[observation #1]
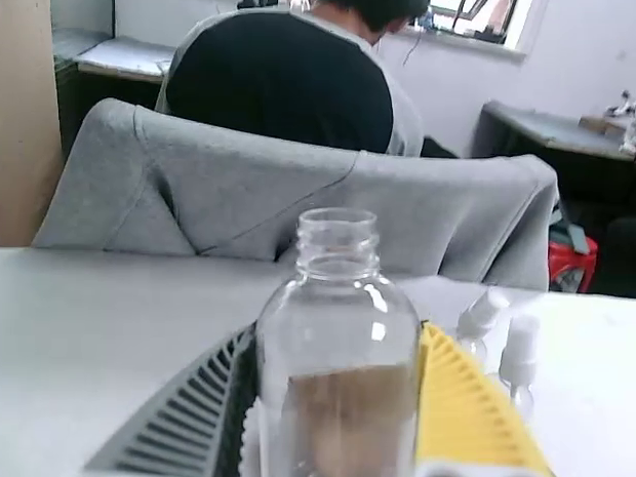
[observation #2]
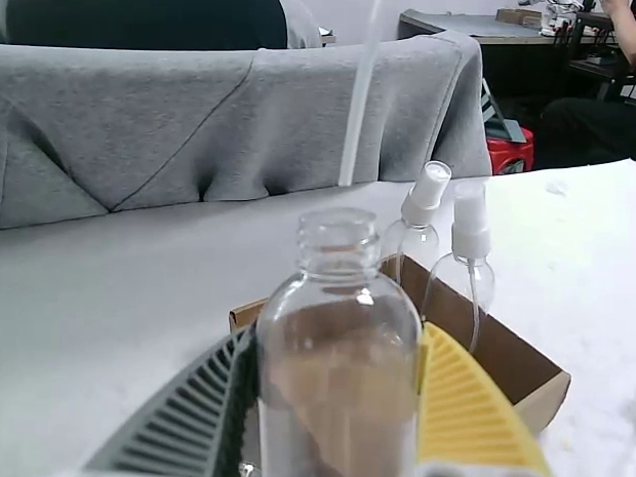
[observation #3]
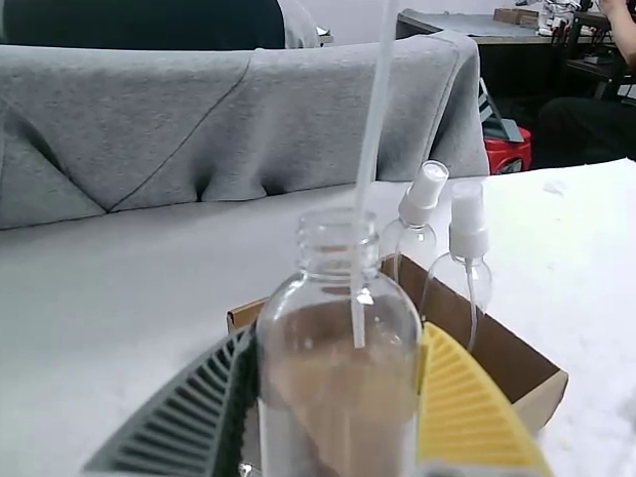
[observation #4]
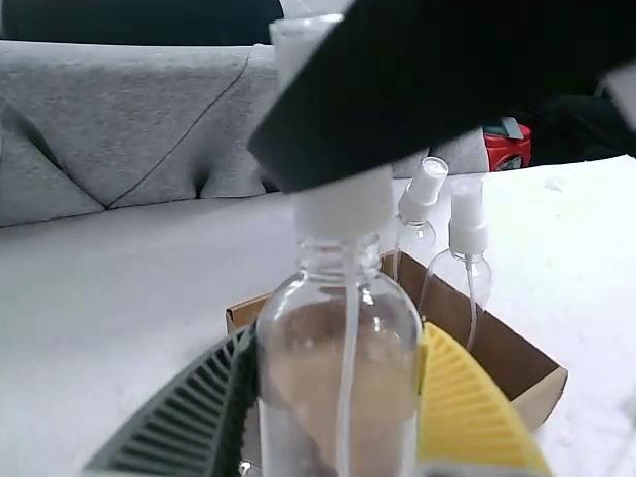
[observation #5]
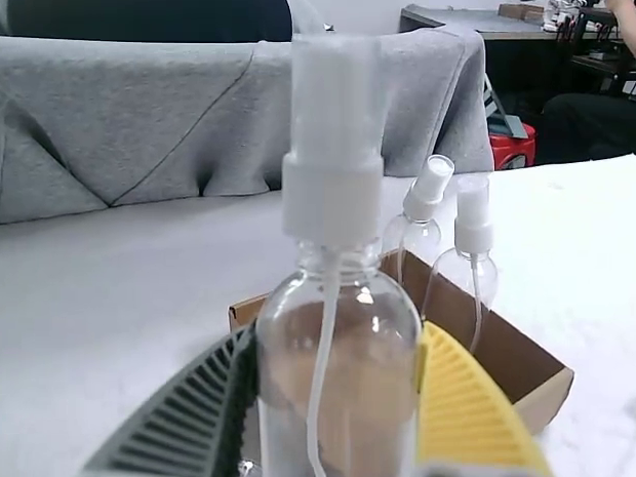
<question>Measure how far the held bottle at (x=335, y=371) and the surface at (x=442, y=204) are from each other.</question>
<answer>463 millimeters</answer>
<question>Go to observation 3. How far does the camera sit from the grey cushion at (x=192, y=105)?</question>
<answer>355 millimeters</answer>
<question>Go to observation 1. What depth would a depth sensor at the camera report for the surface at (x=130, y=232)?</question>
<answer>469 millimeters</answer>
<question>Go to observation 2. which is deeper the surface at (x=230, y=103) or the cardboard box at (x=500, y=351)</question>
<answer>the surface at (x=230, y=103)</answer>
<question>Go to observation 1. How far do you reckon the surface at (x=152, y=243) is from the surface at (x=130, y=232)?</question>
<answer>27 millimeters</answer>
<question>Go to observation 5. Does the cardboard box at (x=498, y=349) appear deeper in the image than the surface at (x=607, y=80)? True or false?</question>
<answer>false</answer>
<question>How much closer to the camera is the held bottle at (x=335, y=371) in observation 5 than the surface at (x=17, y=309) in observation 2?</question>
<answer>277 millimeters</answer>
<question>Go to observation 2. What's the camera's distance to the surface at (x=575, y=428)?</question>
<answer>303 millimeters</answer>
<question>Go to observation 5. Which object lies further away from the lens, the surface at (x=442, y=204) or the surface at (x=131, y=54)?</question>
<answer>the surface at (x=442, y=204)</answer>
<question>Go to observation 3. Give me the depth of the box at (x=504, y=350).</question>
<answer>305 millimeters</answer>
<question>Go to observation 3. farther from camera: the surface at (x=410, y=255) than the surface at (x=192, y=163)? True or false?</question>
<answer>false</answer>
